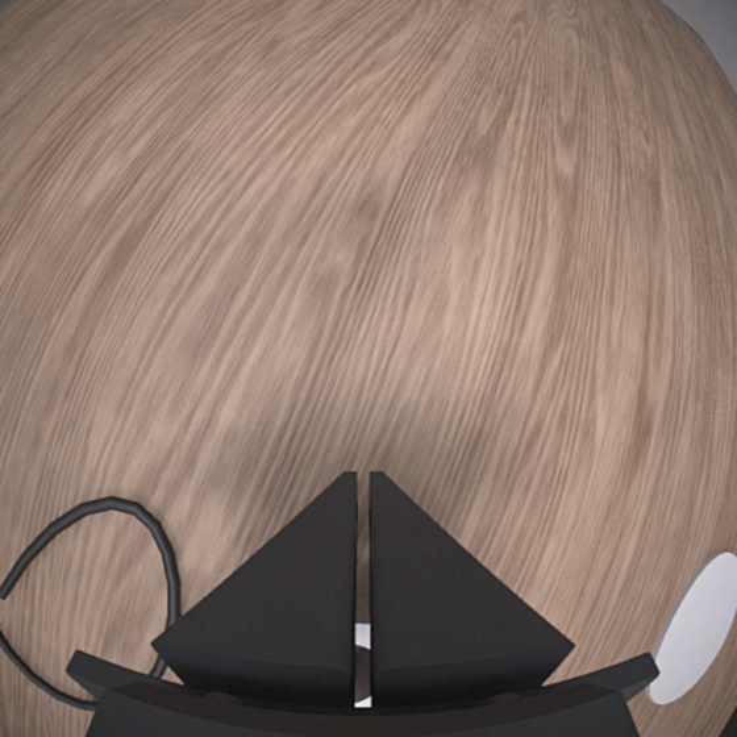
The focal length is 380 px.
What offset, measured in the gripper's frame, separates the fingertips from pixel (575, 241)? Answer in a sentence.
Along the gripper's own axes, pixel (575, 241) is offset from the fingertips by 96 millimeters right, 68 millimeters up and 76 millimeters forward.
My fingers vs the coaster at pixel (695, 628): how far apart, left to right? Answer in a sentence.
The off-center distance of the coaster from the gripper centerline is 194 millimeters right.
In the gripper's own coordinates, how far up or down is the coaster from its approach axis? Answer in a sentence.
The up/down move of the end effector in its own frame that lines it up with the coaster is 120 millimeters down.
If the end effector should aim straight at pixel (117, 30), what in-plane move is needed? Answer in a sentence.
The sideways and vertical offset from the gripper's axis to pixel (117, 30) is 148 millimeters left and 211 millimeters up.
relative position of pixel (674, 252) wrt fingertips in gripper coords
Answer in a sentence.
The gripper-frame move from the fingertips to pixel (674, 252) is 182 millimeters right, 72 millimeters up and 96 millimeters forward.
